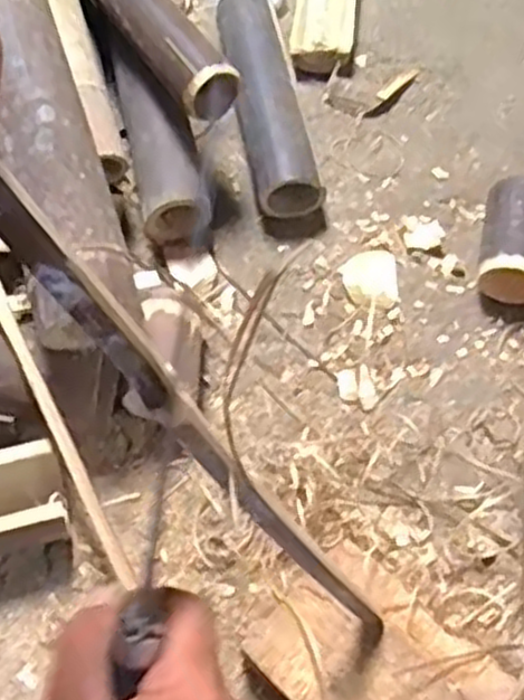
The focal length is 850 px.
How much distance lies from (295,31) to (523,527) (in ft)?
1.847

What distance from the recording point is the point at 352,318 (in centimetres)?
77.7

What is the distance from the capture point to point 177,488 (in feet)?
2.321

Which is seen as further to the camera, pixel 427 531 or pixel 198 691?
pixel 427 531

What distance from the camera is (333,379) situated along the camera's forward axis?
2.479ft

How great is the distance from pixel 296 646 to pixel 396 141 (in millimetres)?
504

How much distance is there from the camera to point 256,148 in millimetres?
810

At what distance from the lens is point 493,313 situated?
78.3 cm

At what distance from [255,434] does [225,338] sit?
0.324ft

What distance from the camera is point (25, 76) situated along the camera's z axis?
67.6 cm

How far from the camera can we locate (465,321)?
2.562 feet

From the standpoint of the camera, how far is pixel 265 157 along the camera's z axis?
0.797 metres

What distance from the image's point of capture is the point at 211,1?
0.966 metres

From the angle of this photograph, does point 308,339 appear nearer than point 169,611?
No

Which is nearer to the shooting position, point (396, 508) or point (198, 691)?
point (198, 691)

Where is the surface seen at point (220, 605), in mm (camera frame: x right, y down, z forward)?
(-33, 196, 671)

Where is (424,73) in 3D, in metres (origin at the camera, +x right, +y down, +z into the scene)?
(0.173, -0.296, 0.911)

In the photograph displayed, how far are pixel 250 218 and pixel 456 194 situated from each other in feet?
0.661

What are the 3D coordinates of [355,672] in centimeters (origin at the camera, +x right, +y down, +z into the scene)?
(6.4, 22.3, 61.3)

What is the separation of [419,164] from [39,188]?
0.391 m

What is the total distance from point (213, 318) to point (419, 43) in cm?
40.3

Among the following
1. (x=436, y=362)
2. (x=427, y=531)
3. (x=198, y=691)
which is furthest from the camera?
(x=436, y=362)

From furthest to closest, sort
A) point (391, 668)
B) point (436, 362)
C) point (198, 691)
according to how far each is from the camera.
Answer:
point (436, 362)
point (391, 668)
point (198, 691)
